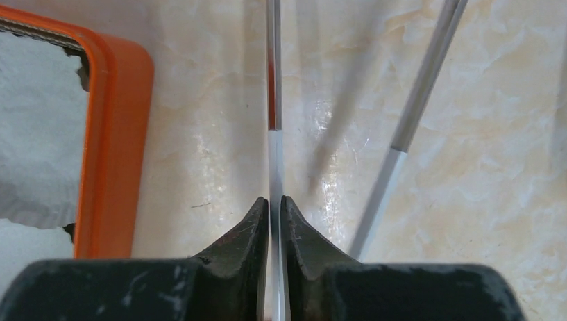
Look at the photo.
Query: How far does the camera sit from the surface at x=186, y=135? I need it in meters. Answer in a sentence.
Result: Relative to the camera, the surface at x=186, y=135 sits at a depth of 0.178 m.
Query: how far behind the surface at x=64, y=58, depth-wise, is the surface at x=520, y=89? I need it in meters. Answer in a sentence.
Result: Relative to the surface at x=64, y=58, the surface at x=520, y=89 is further back by 0.038 m.
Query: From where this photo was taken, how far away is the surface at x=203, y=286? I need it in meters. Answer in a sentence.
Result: From where the picture was taken, the surface at x=203, y=286 is about 0.041 m away.
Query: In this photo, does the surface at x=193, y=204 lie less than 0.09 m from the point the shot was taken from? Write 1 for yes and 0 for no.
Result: 0
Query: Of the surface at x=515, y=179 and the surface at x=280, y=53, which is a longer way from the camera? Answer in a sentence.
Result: Measured from the camera, the farther of the surface at x=515, y=179 and the surface at x=280, y=53 is the surface at x=515, y=179.
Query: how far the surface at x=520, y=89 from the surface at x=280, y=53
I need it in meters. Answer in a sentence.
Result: From the surface at x=520, y=89 to the surface at x=280, y=53 it is 0.154 m.
